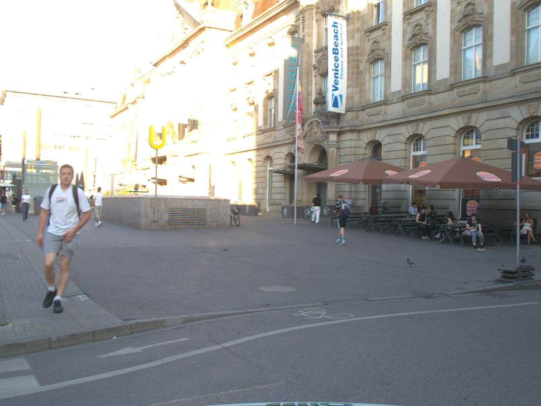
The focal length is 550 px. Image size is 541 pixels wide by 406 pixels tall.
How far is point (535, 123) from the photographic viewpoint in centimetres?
2481

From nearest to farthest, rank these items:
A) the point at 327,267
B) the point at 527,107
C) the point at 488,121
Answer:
the point at 327,267
the point at 527,107
the point at 488,121

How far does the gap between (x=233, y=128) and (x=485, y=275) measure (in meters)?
44.3

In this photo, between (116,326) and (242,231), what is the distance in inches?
682

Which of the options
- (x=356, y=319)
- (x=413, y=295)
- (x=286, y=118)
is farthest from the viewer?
(x=286, y=118)

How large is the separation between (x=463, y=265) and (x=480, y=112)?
48.6ft

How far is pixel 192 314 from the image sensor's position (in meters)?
7.26

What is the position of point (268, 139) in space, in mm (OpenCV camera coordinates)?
(-167, -5259, 47259)

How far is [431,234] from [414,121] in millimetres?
8938

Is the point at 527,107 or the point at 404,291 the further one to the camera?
the point at 527,107

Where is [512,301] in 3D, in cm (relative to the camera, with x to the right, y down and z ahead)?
(415, 161, 930)

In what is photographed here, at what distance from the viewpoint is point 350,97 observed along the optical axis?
36.1 m

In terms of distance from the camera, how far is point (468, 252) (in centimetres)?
1778

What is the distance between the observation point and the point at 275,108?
4633cm

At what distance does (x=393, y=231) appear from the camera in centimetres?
2529

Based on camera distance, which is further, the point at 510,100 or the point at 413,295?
the point at 510,100

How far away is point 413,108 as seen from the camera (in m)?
31.3

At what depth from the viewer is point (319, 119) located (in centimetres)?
3800

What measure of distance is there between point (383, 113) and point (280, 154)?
13.3 m

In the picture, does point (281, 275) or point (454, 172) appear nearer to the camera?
point (281, 275)

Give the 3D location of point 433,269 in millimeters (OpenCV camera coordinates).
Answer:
(4013, 1547, 13329)

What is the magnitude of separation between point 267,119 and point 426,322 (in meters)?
41.6

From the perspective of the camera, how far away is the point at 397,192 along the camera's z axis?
32.4 metres
